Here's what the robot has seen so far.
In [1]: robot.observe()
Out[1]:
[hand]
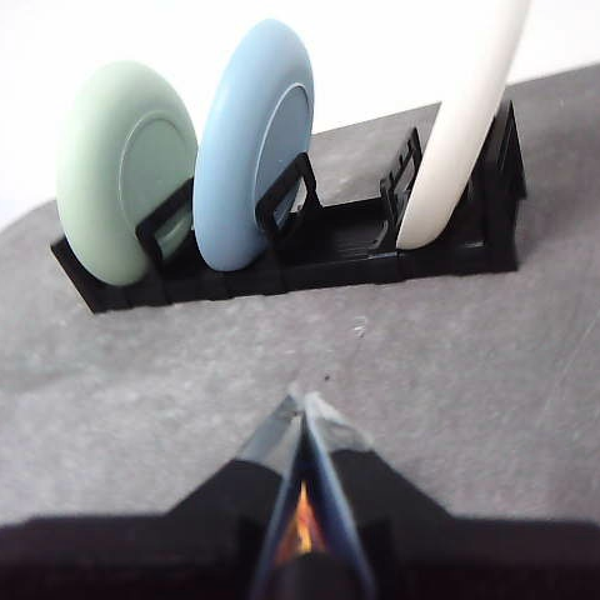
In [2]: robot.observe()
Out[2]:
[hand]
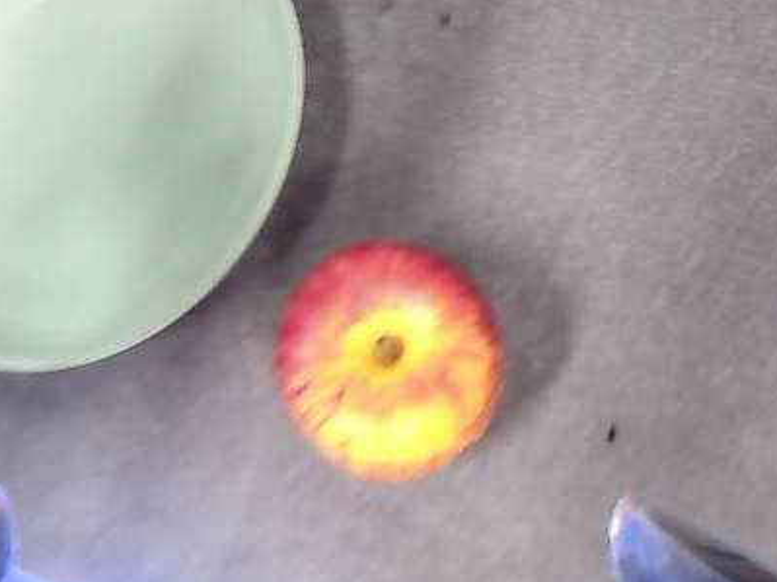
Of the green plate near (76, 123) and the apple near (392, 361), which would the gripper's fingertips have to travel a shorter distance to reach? the apple
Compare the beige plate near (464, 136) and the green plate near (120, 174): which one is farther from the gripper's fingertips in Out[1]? the green plate
